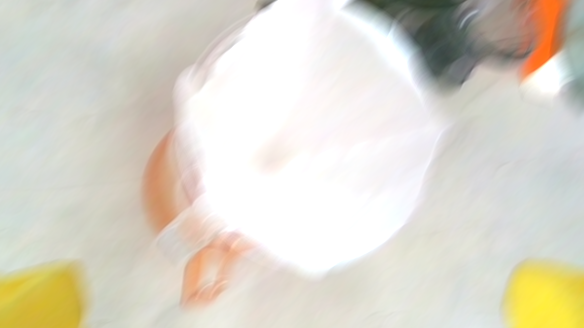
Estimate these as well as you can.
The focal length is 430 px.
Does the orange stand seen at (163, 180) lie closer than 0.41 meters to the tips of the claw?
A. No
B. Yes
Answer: B
